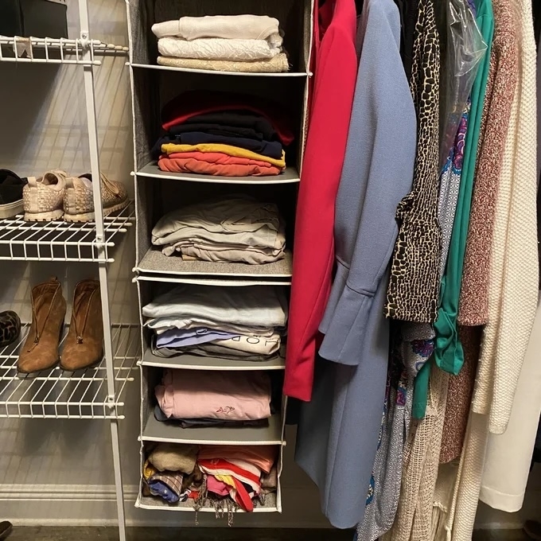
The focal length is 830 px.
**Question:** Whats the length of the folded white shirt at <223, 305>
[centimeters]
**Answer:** 27.3

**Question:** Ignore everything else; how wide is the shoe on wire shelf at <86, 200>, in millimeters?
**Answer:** 90

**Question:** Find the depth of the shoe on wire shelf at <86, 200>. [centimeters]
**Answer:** 163.1

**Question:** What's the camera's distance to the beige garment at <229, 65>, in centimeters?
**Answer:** 145.8

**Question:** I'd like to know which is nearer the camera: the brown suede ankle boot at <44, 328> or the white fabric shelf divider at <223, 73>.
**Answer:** white fabric shelf divider

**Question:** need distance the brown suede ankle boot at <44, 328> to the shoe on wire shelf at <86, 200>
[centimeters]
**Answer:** 31.6

